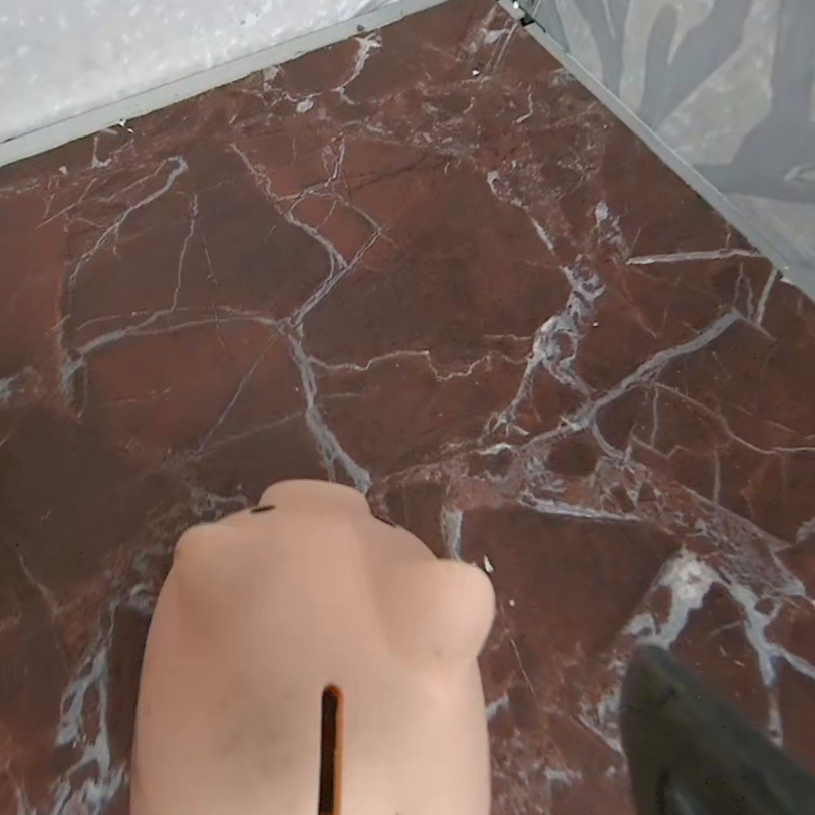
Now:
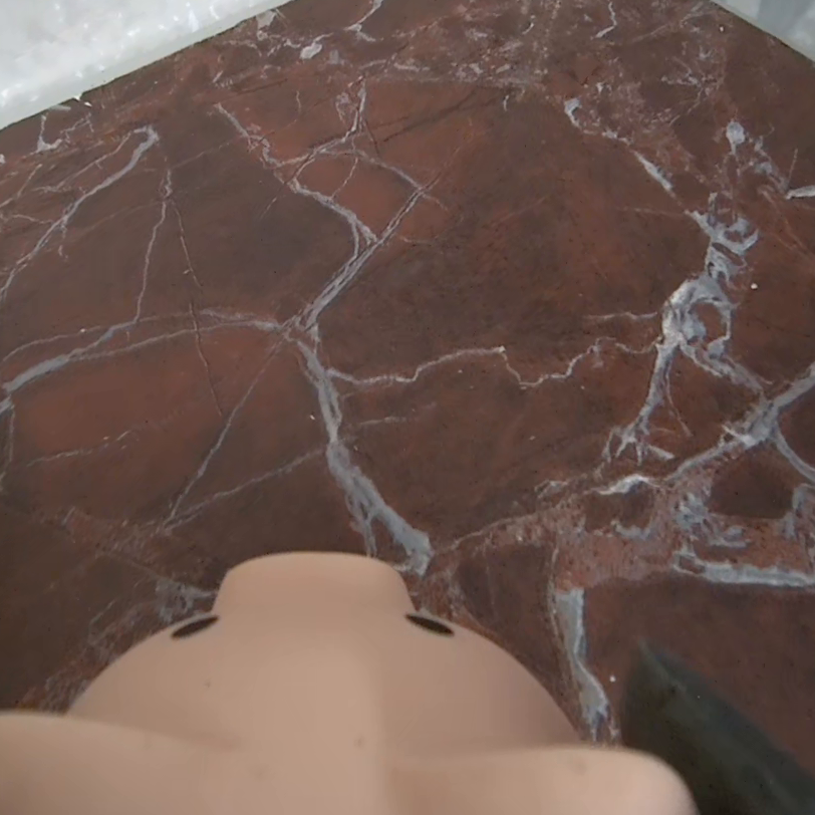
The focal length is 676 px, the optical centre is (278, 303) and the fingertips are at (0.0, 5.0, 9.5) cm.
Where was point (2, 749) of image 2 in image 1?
[196, 537]
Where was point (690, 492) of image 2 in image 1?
[535, 456]
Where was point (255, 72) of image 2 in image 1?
[261, 119]
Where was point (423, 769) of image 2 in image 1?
[383, 568]
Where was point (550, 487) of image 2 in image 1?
[449, 447]
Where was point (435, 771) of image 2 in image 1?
[388, 569]
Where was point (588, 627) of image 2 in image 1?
[463, 533]
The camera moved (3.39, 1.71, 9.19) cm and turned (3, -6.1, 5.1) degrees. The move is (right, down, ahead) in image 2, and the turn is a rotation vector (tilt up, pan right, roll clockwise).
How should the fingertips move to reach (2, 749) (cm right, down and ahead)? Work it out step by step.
Same point in image 1: (196, 537)
Lens distortion: small
Without the rotation = (196, 537) rotated by (-3, 6.1, -5.1) degrees = (290, 579)
Shift in x = 290 − 2 = 288 px
Pixels from centre = 290 − 278 = 12 px
Depth = (focal length × move right − pixels from centre × move ahead) / shift = (676 × 3.39 − 12 × 9.19) / 288 = (2291.64 − 110.28) / 288 = 2181.36 / 288 = 7.6 cm
Right of the camera ≈ -3.1 cm
Down from the camera ≈ 4.7 cm
From the fingertips = (right, down, depth) − fingertips = (-3.1, 4.7, 7.6) − (0.0, 5.0, 9.5) = (-3.1, -0.3, -1.9) cm
Between the fingers? maybe
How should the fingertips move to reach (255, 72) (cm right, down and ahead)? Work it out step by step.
Same point in image 1: (261, 119)
Lens distortion: small
Without the rotation = (261, 119) rotated by (-3, 6.1, -5.1) degrees = (318, 155)
Shift in y = 155 − 72 = 83 px
Pixels from centre = 155 − 303 = -148 px
Depth = (focal length × move down − pixels from centre × move ahead) / shift = (676 × 1.71 − (-148) × 9.19) / 83 = (1155.96 − (-1360.12)) / 83 = 2516.08 / 83 = 30.3 cm
Right of the camera ≈ -1.1 cm
Down from the camera ≈ -9.7 cm
From the fingertips = (right, down, depth) − fingertips = (-1.1, -9.7, 30.3) − (0.0, 5.0, 9.5) = (-1.1, -14.7, 20.8) cm
Between the fingers? no
